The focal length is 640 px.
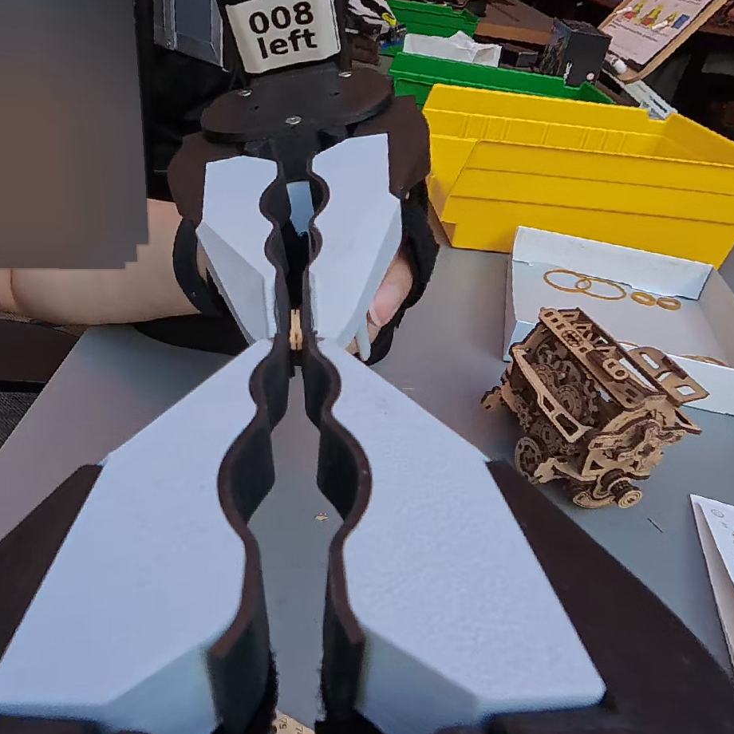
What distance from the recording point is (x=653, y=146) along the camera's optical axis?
782 mm

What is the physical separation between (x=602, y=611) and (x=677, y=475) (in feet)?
1.154

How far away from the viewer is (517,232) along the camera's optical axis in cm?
59.2

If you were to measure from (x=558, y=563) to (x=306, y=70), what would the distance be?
23.6 cm

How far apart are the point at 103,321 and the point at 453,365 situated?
0.237 meters

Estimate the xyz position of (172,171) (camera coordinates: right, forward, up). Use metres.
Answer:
(-0.069, 0.222, 0.069)

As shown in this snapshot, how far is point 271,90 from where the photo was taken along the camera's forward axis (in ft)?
0.828

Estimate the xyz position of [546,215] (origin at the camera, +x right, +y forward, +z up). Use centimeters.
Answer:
(15.8, 60.4, 13.7)

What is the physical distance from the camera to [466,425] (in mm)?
395

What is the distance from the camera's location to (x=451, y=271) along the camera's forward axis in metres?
0.574

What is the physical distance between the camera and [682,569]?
328 millimetres

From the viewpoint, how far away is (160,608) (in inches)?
2.77

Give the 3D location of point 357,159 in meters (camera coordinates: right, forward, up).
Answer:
(-0.004, 0.209, 0.067)

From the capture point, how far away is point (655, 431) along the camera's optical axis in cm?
31.1

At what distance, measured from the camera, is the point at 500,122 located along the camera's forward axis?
745 mm
